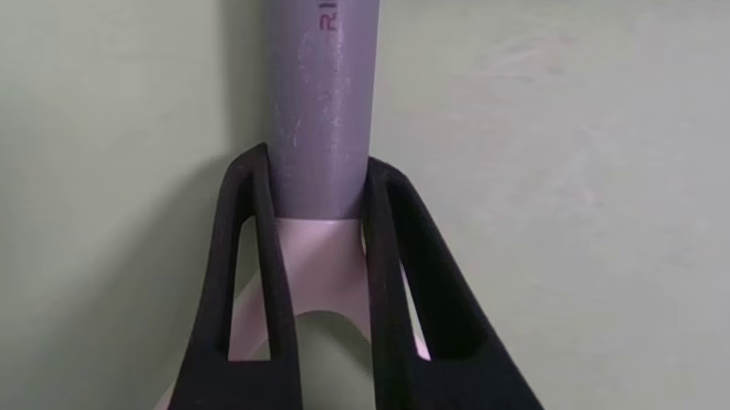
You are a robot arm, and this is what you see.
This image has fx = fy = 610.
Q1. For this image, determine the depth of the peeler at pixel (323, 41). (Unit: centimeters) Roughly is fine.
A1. The depth is 11 centimeters.

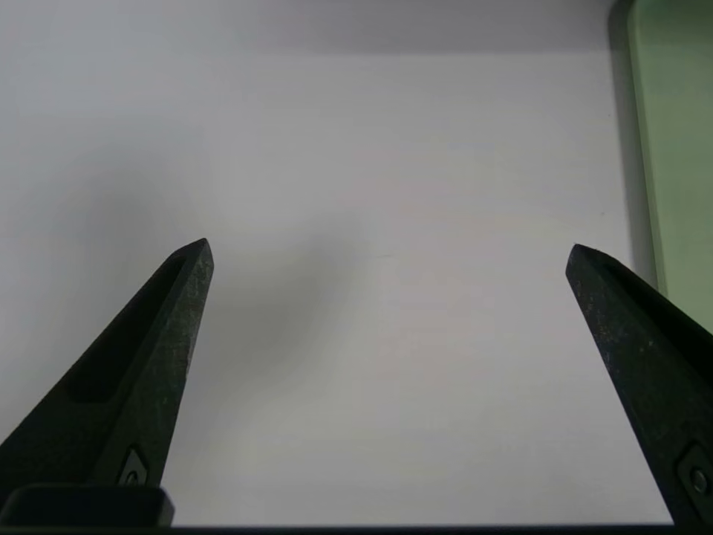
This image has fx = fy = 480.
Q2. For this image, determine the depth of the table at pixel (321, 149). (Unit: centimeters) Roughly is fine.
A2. The depth is 29 centimeters.

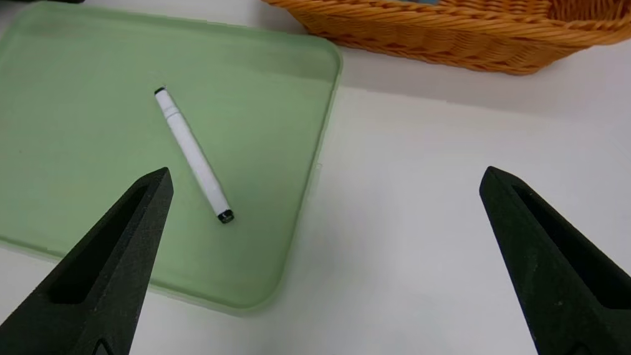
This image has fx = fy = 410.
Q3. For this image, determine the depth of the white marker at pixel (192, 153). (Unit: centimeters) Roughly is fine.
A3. The depth is 36 centimeters.

